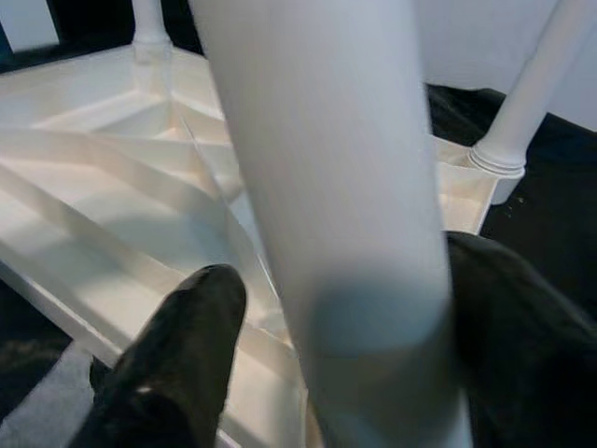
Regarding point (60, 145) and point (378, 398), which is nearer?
point (378, 398)

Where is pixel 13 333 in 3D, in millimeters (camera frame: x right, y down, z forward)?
(-154, 61, 202)

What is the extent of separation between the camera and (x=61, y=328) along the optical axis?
0.202m

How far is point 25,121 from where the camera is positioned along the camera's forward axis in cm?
31.9

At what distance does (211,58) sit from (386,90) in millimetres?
31

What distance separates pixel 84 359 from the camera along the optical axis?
19.5 cm

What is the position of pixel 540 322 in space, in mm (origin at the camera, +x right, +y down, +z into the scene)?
(37, 16, 58)

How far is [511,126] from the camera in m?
0.353

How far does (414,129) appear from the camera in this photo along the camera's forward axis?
0.065m

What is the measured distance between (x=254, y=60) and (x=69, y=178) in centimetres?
28.8

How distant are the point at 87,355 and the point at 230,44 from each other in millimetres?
197

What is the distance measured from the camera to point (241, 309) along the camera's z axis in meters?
0.084

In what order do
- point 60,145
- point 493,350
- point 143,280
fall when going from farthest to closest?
point 60,145 → point 143,280 → point 493,350

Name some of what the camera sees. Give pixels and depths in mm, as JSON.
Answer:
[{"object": "leg", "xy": [345, 206], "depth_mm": 64}]

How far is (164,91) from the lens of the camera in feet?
1.445

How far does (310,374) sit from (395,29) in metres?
0.069

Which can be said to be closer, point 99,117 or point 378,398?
point 378,398

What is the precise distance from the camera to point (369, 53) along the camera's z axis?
0.197 ft
